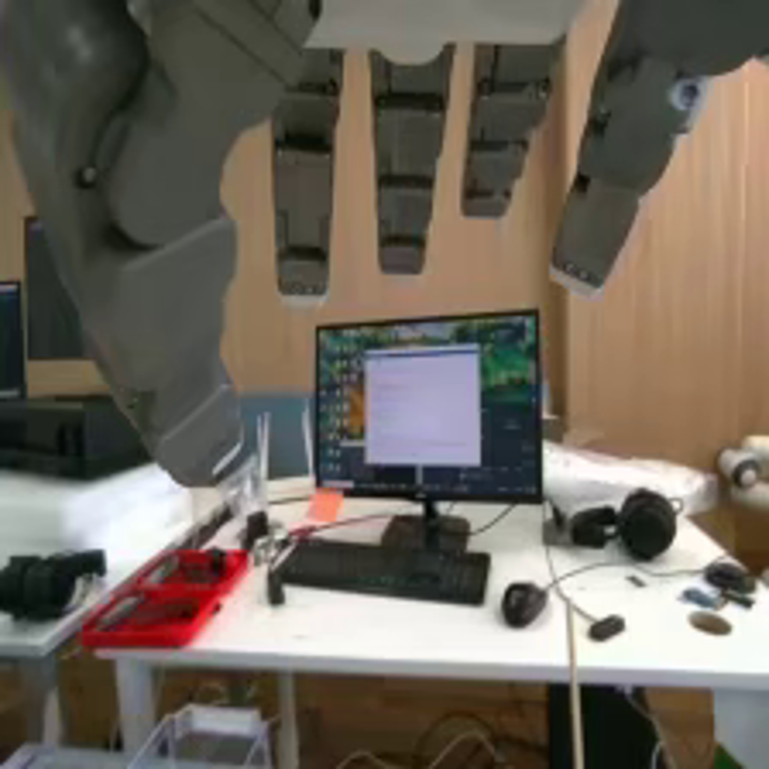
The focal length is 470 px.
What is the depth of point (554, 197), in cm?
256.0
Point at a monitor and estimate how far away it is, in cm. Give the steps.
Pixel: (437, 410)
Opposite edges: (317, 417), (540, 417)
Span in the image = 540 - 317 = 223 px
Real span ~ 51.9 cm
Distance = focal length * real span / span in the image = 470 * 51.9 / 223 = 109.4 cm
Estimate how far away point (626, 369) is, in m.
2.41
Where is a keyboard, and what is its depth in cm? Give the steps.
Pixel: (375, 571)
Opposite edges: (287, 563), (485, 580)
Span in the image = sqrt((485 - 287)**2 + (580 - 563)**2) = 199 px
Real span ~ 41.3 cm
Distance = focal length * real span / span in the image = 470 * 41.3 / 199 = 97.5 cm
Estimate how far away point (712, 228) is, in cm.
235.2
